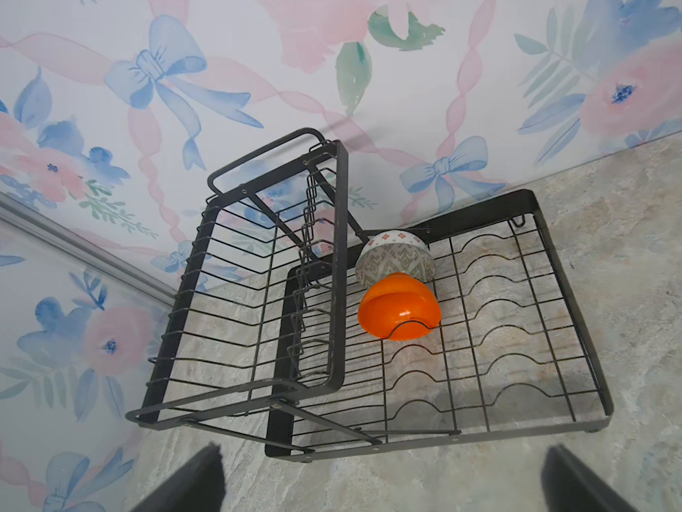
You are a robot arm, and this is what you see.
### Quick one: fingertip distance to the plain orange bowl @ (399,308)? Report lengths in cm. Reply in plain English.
The fingertips are 38.8 cm from the plain orange bowl @ (399,308).

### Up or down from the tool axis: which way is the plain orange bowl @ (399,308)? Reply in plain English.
In the end effector's frame, the vertical direction toward the plain orange bowl @ (399,308) is down.

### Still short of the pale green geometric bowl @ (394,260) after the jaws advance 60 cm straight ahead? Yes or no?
no

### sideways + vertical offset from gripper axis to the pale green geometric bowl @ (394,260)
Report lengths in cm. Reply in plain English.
To center the pale green geometric bowl @ (394,260) on the tool axis, the gripper moves 2.0 cm to the right and 10.5 cm down.

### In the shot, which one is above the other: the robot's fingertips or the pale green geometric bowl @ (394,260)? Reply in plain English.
In the shot, the pale green geometric bowl @ (394,260) is above the robot's fingertips.

